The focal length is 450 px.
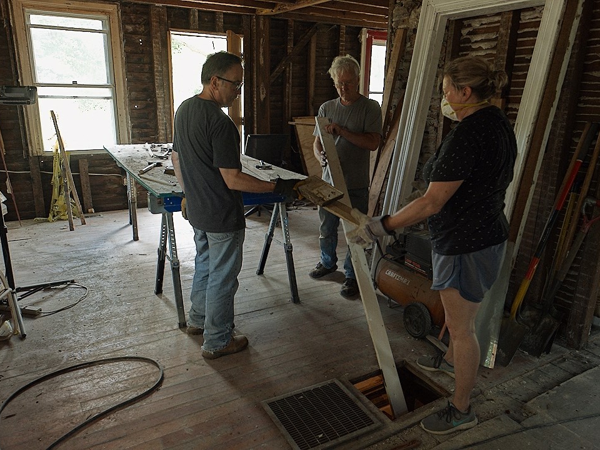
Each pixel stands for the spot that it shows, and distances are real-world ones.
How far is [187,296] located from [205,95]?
1.69m

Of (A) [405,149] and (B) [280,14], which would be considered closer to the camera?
(A) [405,149]

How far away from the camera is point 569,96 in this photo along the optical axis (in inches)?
99.2

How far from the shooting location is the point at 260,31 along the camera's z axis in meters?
6.15

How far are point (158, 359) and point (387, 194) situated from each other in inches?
81.7

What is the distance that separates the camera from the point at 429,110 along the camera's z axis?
11.7ft

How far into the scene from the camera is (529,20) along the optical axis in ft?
9.06

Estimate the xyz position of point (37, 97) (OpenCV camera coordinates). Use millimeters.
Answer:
(-3063, -1493, 5227)

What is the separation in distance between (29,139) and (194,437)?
4.68 metres

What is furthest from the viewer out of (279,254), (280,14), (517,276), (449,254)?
(280,14)

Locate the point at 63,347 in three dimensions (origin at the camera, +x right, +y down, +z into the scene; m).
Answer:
(-1.40, 0.72, 2.64)

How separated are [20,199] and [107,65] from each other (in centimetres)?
193

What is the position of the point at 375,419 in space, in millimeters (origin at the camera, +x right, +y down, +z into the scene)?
(348, 897, 2066)

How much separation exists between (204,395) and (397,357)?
1.10 meters

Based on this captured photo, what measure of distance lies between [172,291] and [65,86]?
340 cm

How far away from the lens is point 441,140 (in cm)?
353

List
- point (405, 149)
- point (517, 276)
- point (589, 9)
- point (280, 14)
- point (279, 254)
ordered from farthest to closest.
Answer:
point (280, 14), point (279, 254), point (405, 149), point (517, 276), point (589, 9)

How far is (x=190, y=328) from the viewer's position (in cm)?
282

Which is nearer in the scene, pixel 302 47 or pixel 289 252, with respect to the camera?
pixel 289 252

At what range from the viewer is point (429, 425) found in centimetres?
199

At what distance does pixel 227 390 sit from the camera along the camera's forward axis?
2.27 meters

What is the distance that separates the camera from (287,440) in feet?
6.35
